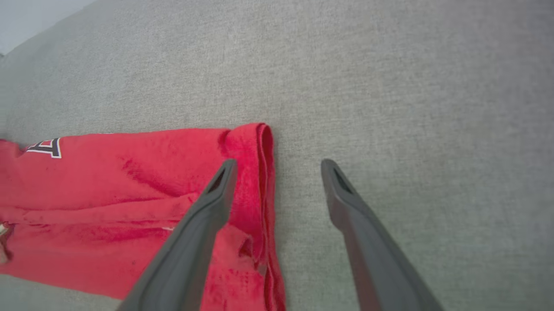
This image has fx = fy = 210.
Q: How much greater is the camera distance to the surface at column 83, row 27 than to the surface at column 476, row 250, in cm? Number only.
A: 20.7
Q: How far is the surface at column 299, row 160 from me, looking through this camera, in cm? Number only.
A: 14.8
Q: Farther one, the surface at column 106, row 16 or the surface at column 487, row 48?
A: surface at column 106, row 16
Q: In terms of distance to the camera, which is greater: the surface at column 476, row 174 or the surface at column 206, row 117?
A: surface at column 206, row 117
